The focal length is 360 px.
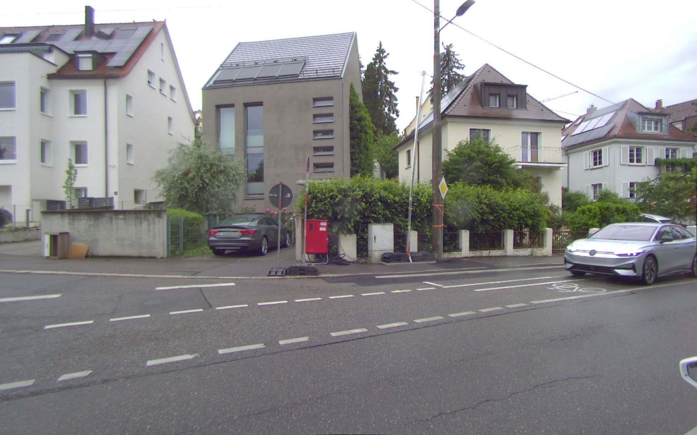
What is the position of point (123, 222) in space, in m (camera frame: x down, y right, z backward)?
(0.06, -7.40, -11.63)

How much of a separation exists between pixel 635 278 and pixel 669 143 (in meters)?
32.6

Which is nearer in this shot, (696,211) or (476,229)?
(476,229)

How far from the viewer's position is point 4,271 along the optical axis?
8.34 metres

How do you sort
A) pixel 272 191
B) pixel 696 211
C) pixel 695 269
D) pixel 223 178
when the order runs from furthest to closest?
pixel 696 211 → pixel 223 178 → pixel 695 269 → pixel 272 191

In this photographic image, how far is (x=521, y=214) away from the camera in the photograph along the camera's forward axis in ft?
49.2

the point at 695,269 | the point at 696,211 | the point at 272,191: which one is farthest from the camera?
the point at 696,211

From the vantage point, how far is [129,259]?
10637 mm

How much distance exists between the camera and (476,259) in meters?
12.5

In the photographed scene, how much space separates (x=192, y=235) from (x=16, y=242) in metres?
6.09

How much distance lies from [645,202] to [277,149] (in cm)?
3007

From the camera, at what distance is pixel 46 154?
21.9 m

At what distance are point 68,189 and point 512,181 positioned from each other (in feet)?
78.7

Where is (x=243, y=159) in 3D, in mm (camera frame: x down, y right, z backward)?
(-3171, -5842, -19425)

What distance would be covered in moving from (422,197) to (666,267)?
6953 mm

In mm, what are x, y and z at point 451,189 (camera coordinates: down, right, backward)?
(-1137, 3801, -13622)

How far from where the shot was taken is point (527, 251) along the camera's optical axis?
49.8ft

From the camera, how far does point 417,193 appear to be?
1266 cm

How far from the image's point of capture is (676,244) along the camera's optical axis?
9.84m

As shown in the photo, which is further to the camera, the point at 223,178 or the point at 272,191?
the point at 223,178

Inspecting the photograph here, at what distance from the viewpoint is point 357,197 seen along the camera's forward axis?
1151 cm

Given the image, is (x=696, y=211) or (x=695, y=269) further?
(x=696, y=211)

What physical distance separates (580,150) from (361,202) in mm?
32158
